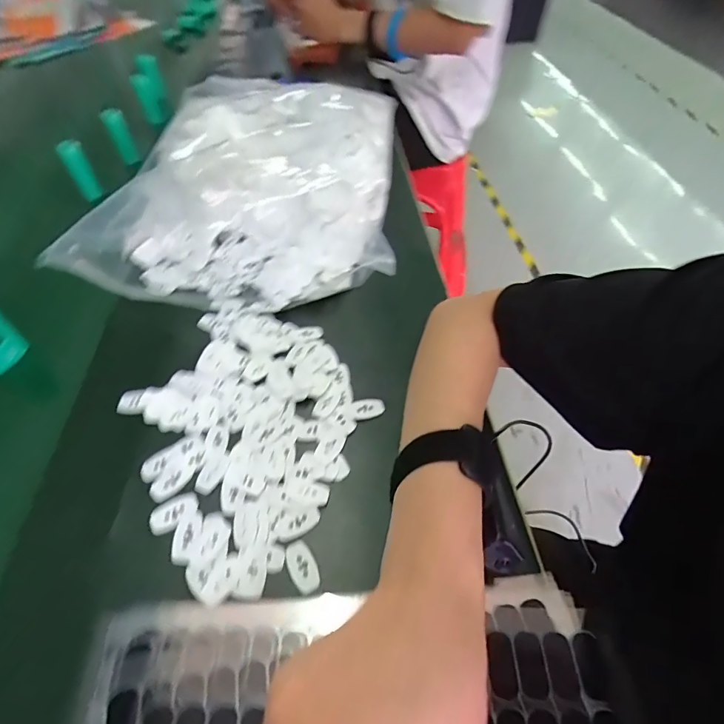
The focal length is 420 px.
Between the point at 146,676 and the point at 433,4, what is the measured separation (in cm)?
97.9

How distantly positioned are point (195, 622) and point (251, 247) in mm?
349

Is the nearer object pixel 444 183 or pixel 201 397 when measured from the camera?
pixel 201 397

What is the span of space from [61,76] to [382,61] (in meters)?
0.724

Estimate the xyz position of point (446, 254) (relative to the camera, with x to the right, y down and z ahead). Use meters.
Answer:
(0.259, -0.329, 1.295)

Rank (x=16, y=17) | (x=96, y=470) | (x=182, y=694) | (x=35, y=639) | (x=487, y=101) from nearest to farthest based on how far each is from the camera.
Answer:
(x=182, y=694)
(x=35, y=639)
(x=96, y=470)
(x=487, y=101)
(x=16, y=17)

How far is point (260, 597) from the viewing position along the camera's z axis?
0.870ft

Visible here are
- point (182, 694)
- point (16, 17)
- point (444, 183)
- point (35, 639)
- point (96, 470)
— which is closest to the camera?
point (182, 694)

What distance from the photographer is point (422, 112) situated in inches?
37.38

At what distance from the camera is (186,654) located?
0.786 feet

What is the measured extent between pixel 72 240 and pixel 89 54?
86.6 centimetres

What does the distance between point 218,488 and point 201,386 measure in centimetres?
9.3

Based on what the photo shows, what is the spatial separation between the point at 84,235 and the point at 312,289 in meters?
0.222

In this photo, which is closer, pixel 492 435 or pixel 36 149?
pixel 492 435

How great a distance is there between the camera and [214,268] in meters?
0.454

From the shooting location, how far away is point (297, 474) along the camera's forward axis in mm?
317

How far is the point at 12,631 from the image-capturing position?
259 mm

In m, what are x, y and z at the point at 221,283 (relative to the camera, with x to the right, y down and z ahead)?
(-0.146, -0.081, 0.441)

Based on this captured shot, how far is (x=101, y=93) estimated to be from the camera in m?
1.002

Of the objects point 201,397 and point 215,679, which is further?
point 201,397

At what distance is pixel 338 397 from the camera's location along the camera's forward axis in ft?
1.176

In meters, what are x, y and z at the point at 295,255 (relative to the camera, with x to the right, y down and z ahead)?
(-0.070, -0.112, 0.443)

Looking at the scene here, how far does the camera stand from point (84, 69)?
0.967 meters
